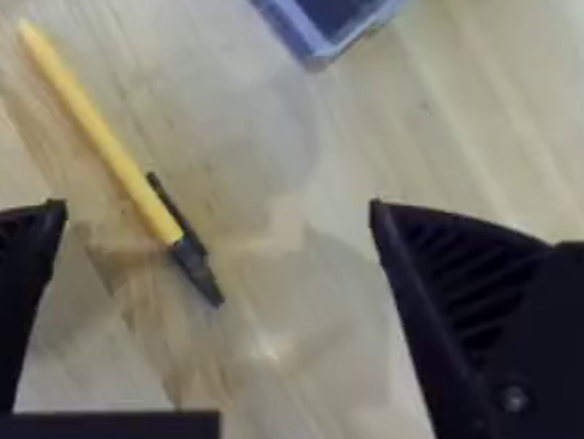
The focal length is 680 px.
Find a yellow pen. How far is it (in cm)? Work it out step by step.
Location: (168, 225)
Edge pixels: (27, 21), (221, 302)
Span in the image = √((221 − 27)² + (302 − 21)²) = 341 px
Actual span ≈ 14.6 cm
Distance = focal length × actual span / span in the image = 680 × 14.6 / 341 = 29.1 cm
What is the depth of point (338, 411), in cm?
30.9
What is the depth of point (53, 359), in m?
0.283
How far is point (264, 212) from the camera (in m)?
0.311
